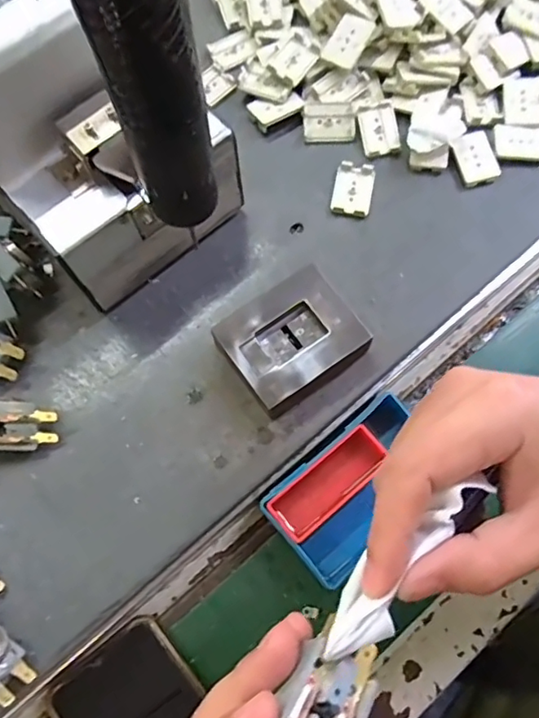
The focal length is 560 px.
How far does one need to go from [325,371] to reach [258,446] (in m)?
0.065

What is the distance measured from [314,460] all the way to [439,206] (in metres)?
0.205

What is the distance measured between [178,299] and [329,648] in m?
0.264

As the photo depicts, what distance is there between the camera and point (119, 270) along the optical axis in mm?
353

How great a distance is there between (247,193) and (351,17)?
0.151 meters

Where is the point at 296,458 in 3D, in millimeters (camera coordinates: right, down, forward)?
(18, 65, 358)

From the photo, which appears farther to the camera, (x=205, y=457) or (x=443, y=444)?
(x=205, y=457)

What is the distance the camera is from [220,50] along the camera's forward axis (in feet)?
1.469

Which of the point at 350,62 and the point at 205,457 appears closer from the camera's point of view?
the point at 205,457

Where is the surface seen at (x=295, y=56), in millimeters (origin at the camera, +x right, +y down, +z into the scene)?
(20, -223, 426)

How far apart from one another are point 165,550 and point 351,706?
18.2 centimetres

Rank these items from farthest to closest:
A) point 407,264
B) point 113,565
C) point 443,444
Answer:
1. point 407,264
2. point 113,565
3. point 443,444

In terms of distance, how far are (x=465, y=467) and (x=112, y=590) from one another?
24.0 cm

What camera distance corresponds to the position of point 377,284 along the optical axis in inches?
15.31

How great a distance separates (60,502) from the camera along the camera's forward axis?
0.345m

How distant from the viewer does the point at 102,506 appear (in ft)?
1.128

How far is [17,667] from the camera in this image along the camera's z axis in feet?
1.002

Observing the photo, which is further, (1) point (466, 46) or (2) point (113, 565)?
(1) point (466, 46)

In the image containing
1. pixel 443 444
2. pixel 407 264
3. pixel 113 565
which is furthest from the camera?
pixel 407 264

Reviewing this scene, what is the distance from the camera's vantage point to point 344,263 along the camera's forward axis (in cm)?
39.3

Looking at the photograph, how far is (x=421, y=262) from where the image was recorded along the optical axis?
39.2cm

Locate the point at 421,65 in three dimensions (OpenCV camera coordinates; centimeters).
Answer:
(11.0, -21.2, 41.4)

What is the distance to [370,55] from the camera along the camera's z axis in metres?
0.429
